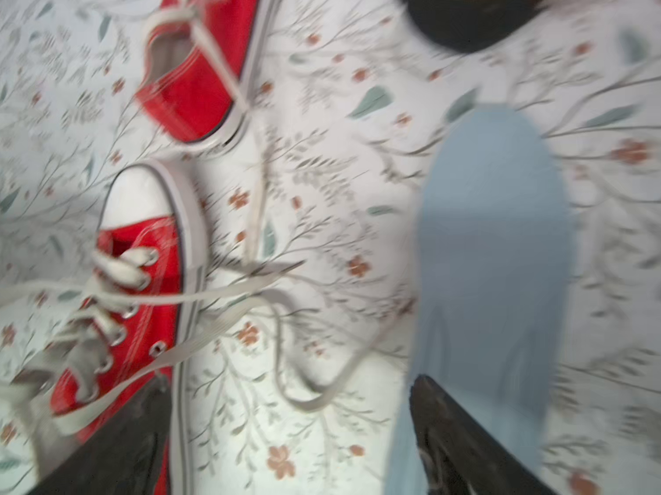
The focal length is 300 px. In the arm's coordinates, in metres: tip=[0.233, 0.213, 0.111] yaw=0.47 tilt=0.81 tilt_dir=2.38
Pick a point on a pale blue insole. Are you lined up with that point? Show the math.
Pale blue insole: at (494, 241)
Spot straight below the gripper: (345, 357)
Error right in the picture ~ 0.092 m
Error up in the picture ~ 0.064 m
Picture right, in the arm's axes = (cos(yaw), sin(yaw)) = (cos(0.47), sin(0.47)) = (0.892, 0.453)
Picture up, in the arm's axes = (-sin(yaw), cos(yaw)) = (-0.453, 0.892)
Move = error right * picture right + error up * picture up = 0.092 * (0.892, 0.453) + 0.064 * (-0.453, 0.892) = (0.053, 0.099) m
New position = tip + move = (0.233, 0.213) + (0.053, 0.099) = (0.286, 0.312) m
Distance to move = sqrt(0.053**2 + 0.099**2) = 0.112 m
Lined up (within 0.02 m)? 0.112 >= 0.02, so no
